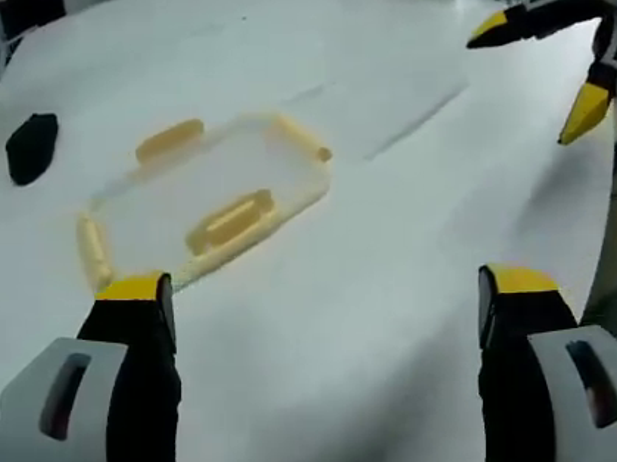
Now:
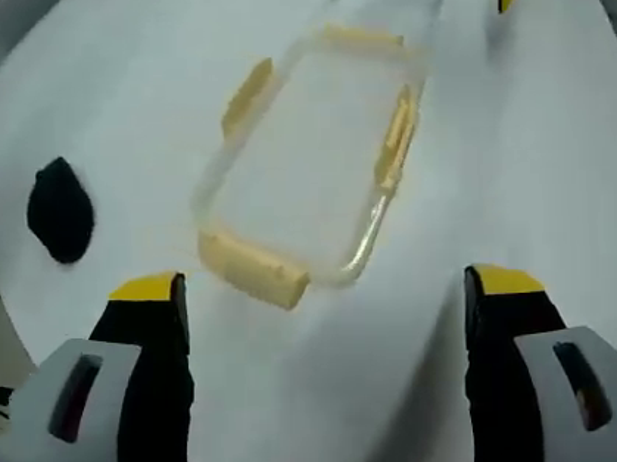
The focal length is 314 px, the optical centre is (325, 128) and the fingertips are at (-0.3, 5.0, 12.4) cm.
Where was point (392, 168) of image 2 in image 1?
[214, 251]
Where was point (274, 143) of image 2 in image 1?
[169, 187]
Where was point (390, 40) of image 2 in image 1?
[314, 149]
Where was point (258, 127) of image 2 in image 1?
[170, 171]
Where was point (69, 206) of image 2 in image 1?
[37, 149]
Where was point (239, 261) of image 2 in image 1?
[87, 242]
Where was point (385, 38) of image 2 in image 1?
[311, 146]
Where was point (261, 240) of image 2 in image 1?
[112, 242]
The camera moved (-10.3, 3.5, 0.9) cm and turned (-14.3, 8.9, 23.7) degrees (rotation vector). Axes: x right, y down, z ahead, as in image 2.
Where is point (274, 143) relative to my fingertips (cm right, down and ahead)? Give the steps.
In image 1: (169, 187)
Lens distortion: too large to triangulate
Estimated depth ≈ 20.2 cm
Right of the camera = (x - centre x) × depth / focal length = (274 - 325) × 20.2 / 314 = -3.3 cm
Down from the camera = (y - centre y) × depth / focal length = (143 - 128) × 20.2 / 314 = 1.0 cm
From the fingertips = (right, down, depth) - fingertips = (-3.3, 1.0, 20.2) - (-0.3, 5.0, 12.4) = (-3.0, -4.0, 7.8) cm
Is that point where the fingertips would close? no
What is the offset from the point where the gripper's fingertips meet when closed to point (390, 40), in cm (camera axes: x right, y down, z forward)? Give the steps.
In image 1: (314, 149)
Lens distortion: small
Corrected for the turn = (314, 149) rotated by (14.3, -8.9, -23.7) degrees = (259, 85)
Parallax in x = 259 - 390 = -131 px
Pixels from centre = 259 - 325 = -66 px
Depth = (focal length × move right - pixels from centre × move ahead) / parallax = (314 × (-10.3) - (-66) × 0.9) / (-131) = (-3234.2 - (-59.4)) / (-131) = -3174.8 / (-131) = 24.2 cm
Right of the camera ≈ 5.3 cm
Down from the camera ≈ -7.1 cm
From the fingertips = (right, down, depth) - fingertips = (5.3, -7.1, 24.2) - (-0.3, 5.0, 12.4) = (5.6, -12.1, 11.8) cm
Is that point where the fingertips would close? no
